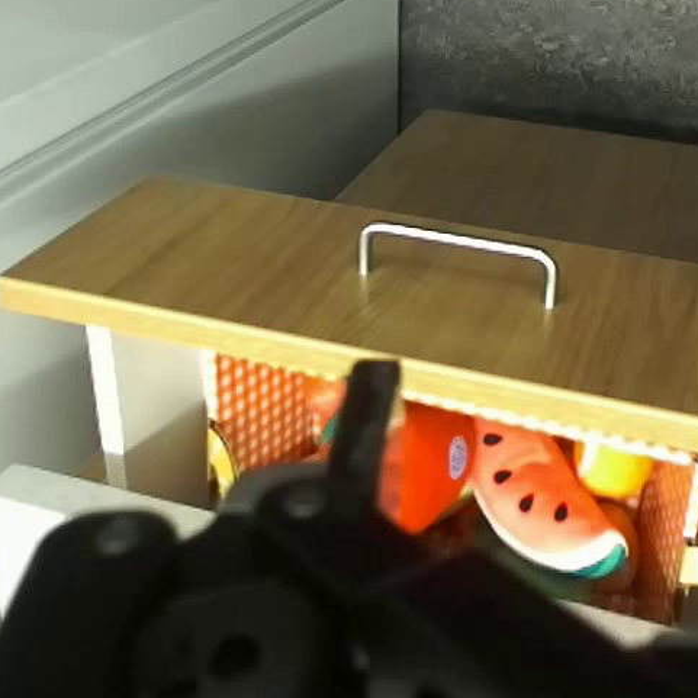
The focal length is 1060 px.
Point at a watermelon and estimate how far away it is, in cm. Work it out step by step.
Location: (542, 512)
Endpoints: (495, 531), (575, 475)
Span in pixels = sqrt((575 - 495)**2 + (531 - 475)**2) = 98 px
Real span ~ 5.1 cm
Distance = focal length * real span / span in pixels = 1060 * 5.1 / 98 = 55.2 cm
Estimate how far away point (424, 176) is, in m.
1.046
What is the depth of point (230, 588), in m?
0.111
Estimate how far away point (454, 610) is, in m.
0.091
